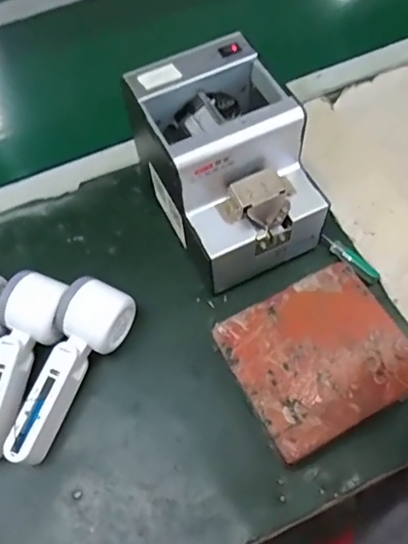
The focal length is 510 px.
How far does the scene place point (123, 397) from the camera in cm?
47.5

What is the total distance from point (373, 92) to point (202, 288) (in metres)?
0.336

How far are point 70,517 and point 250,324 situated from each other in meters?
0.223

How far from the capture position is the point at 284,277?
1.716 ft

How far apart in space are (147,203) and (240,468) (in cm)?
29.2

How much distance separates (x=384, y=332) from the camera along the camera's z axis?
44.9cm

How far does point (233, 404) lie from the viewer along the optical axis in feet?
1.539

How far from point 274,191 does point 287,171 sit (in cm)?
4.8

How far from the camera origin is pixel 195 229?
1.527 ft

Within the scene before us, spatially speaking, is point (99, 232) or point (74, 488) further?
point (99, 232)

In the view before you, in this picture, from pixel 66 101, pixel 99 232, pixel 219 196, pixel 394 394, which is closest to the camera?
pixel 394 394

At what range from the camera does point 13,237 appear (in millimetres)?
560

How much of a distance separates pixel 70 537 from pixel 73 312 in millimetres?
189

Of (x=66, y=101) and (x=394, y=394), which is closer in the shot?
(x=394, y=394)

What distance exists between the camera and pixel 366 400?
0.423 metres

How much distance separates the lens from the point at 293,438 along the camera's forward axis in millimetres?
412

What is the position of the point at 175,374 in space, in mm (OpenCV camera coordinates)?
(-27, 98, 489)

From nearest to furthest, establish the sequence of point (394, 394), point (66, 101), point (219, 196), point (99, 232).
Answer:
point (394, 394)
point (219, 196)
point (99, 232)
point (66, 101)

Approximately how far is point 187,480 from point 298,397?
0.390 ft

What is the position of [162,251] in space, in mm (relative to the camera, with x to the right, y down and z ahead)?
(-44, -22, 540)

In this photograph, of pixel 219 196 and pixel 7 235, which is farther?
pixel 7 235

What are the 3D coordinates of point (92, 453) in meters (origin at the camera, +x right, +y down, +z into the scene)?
(-0.098, 0.160, 0.454)

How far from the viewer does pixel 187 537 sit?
0.416m
